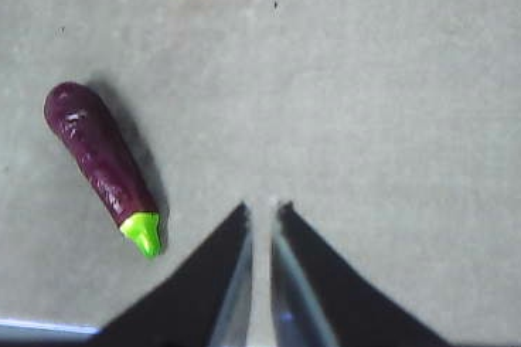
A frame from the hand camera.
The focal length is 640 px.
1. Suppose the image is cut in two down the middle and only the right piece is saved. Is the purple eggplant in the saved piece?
no
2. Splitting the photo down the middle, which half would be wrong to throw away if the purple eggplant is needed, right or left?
left
